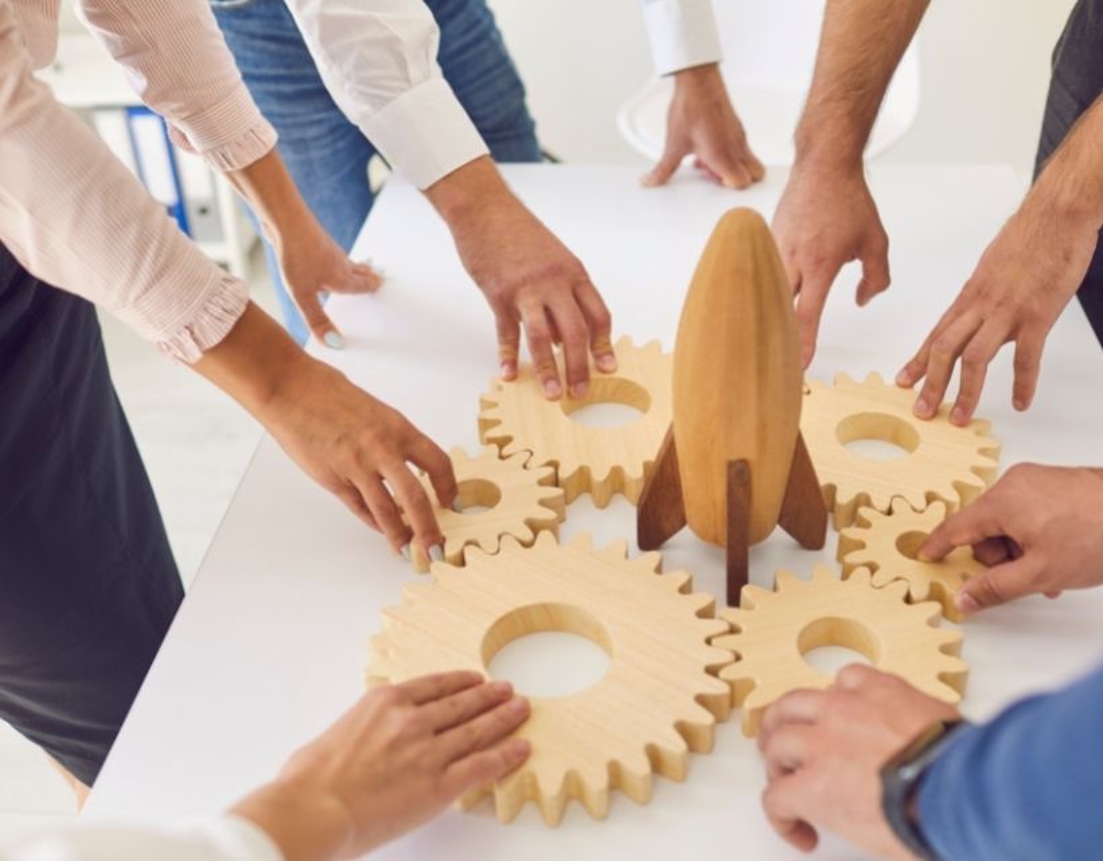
Seen from the camera, of the white sleeve cuff @ <425, 133> and the wooden rocket base @ <739, 509> the further one is the white sleeve cuff.
Measured from the camera, the large wooden gear @ <589, 719> is 1018 mm away.
Out of the point at <423, 318> and the point at <615, 657>, the one further from the camera is the point at <423, 318>.
The camera depth at the point at <155, 709> is 1063 mm.
The point at <362, 624> appears at a camera distance of 1114 mm.
